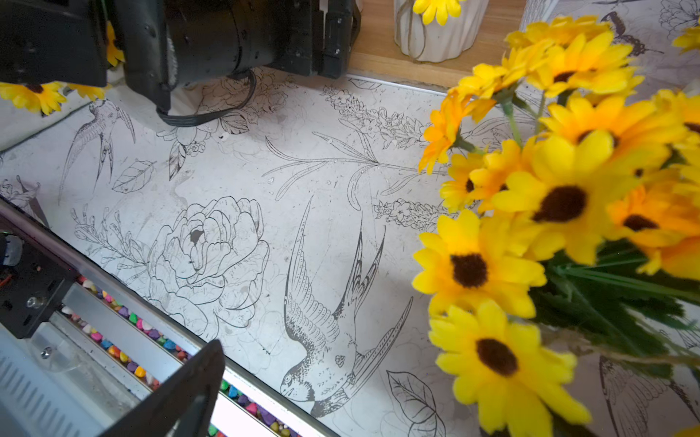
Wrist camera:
How far does the camera sit from the spot at (280, 93) (cm)? Answer: I'd estimate 30.3 cm.
Range to the spot at (90, 227) (cm)? Answer: Roughly 28.6 cm from the viewpoint.
Please report the distance between the lens and the spot at (368, 370). Measure in cm. Answer: 19.8 cm, roughly.
Which is further off, the spot at (166, 175) or the spot at (373, 319)? Answer: Looks like the spot at (166, 175).
Which has the lower depth value, the spot at (370, 195) or the spot at (90, 64)? Answer: The spot at (90, 64) is nearer the lens.
